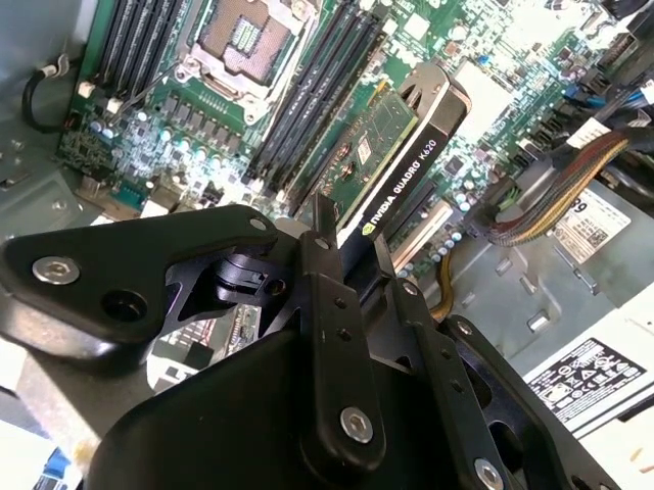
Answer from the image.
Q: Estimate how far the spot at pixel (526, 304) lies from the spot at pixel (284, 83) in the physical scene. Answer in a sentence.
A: As the crow flies, the spot at pixel (284, 83) to the spot at pixel (526, 304) is 0.226 m.
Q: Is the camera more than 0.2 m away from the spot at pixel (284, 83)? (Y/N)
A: Y.
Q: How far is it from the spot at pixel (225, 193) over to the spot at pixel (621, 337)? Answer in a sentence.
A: The spot at pixel (621, 337) lies at a distance from the spot at pixel (225, 193) of about 0.289 m.
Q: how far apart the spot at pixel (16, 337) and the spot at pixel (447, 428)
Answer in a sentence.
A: The straight-line distance between the spot at pixel (16, 337) and the spot at pixel (447, 428) is 0.072 m.
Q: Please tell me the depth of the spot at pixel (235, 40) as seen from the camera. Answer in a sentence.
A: From where the picture was taken, the spot at pixel (235, 40) is about 0.274 m away.
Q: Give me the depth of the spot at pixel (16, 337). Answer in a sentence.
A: The spot at pixel (16, 337) lies at roughly 0.061 m from the camera.
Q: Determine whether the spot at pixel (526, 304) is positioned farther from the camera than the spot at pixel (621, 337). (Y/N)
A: Y.
